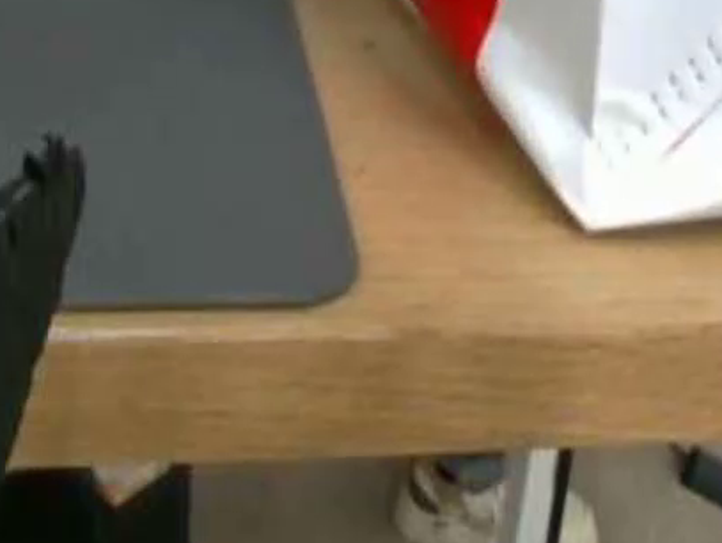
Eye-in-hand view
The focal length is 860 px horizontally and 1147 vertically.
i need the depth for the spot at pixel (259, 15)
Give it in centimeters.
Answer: It's 30.5 centimeters away.
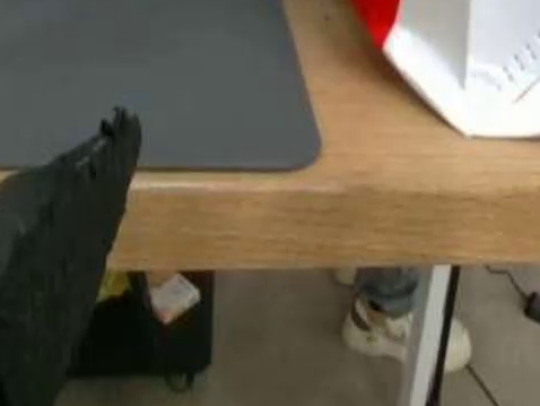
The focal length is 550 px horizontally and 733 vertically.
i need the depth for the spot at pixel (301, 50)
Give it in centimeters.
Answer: It's 25.5 centimeters away.
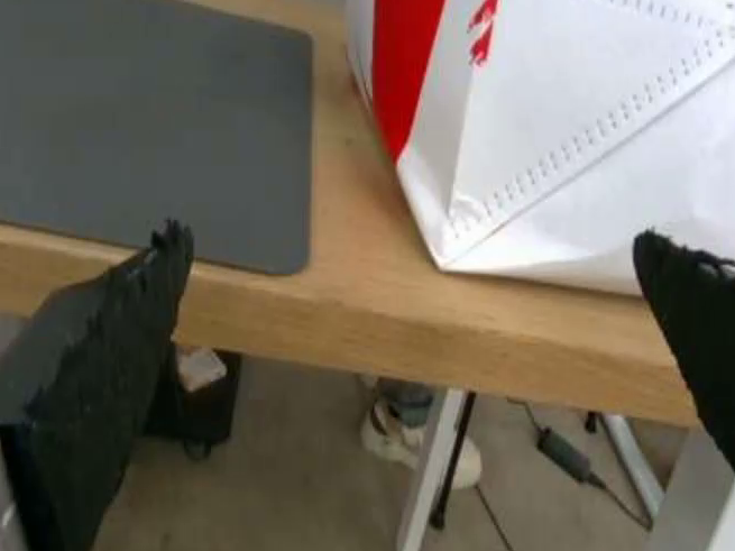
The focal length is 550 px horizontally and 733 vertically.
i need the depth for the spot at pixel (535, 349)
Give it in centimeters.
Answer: It's 20.0 centimeters away.
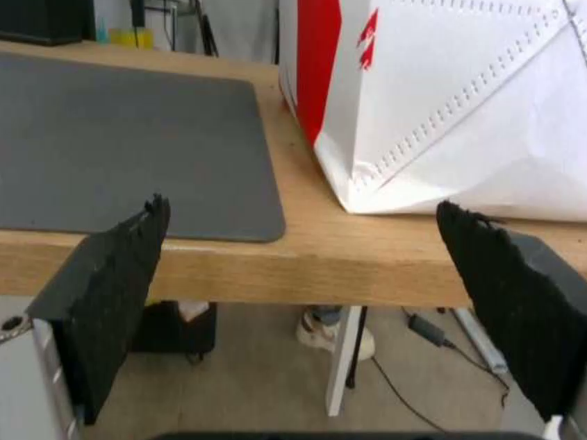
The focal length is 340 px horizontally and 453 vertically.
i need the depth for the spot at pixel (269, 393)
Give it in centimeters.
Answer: It's 114.0 centimeters away.
